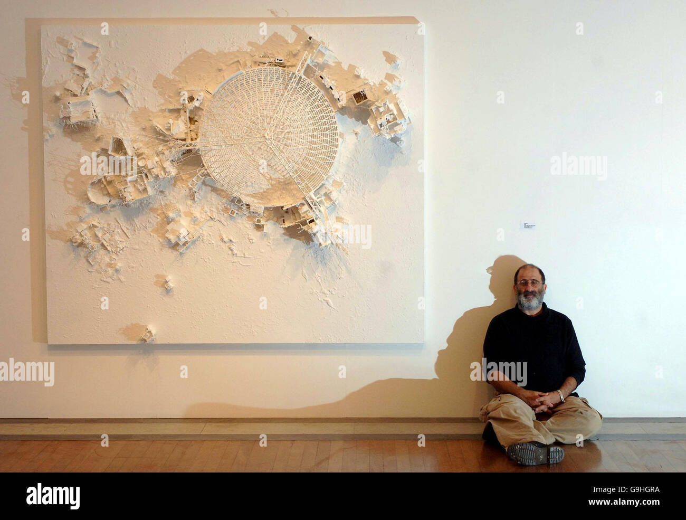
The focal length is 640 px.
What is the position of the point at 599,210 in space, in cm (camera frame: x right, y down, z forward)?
(148, -29, 372)

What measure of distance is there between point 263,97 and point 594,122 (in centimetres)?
188

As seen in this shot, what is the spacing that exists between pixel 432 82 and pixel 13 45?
7.83 feet

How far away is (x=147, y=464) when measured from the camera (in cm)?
335

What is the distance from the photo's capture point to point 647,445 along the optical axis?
349 cm

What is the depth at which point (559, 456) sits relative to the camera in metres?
3.27

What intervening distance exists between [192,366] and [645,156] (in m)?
2.89

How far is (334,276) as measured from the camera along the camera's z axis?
371 centimetres

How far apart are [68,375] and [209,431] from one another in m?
0.92

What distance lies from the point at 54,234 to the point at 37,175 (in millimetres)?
358

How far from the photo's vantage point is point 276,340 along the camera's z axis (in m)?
3.74

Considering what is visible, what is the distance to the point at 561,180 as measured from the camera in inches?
146

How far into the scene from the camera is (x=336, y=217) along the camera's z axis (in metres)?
3.68

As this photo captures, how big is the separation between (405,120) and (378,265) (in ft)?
2.73

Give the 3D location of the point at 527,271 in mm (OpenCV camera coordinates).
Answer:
(1032, 65, 3598)

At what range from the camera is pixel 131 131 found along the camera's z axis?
3.64 meters

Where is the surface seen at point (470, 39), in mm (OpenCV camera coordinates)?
(721, -1239, 3619)

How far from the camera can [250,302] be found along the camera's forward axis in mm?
3729
